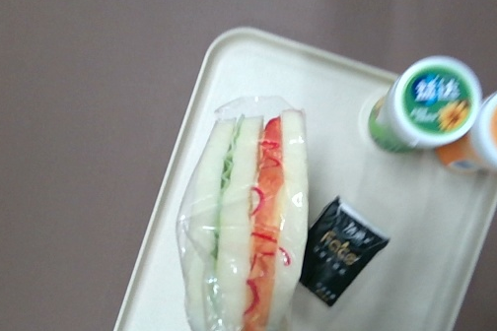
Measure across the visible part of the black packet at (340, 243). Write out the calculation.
Real size ≈ 6.8 cm
Edges: (304, 286), (361, 220)
Apparent size = √((361 − 304)² + (286 − 220)²) = 87 px
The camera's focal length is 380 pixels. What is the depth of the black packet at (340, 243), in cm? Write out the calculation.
Distance from the camera = focal length × real size ÷ apparent size = 380 × 6.8 ÷ 87 = 29.7 cm
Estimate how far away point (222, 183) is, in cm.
16.6
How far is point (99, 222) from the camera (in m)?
0.336
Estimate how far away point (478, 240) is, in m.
0.312
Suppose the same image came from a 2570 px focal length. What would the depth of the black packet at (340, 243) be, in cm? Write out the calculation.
Distance from the camera = focal length × real size ÷ apparent size = 2570 × 6.8 ÷ 87 = 200.9 cm
